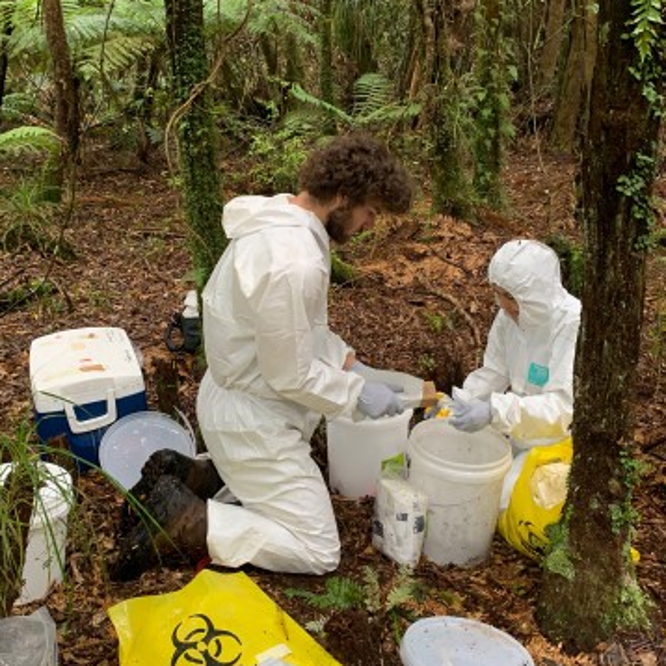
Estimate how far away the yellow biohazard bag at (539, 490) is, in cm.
251.6
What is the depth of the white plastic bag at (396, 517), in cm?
251.2
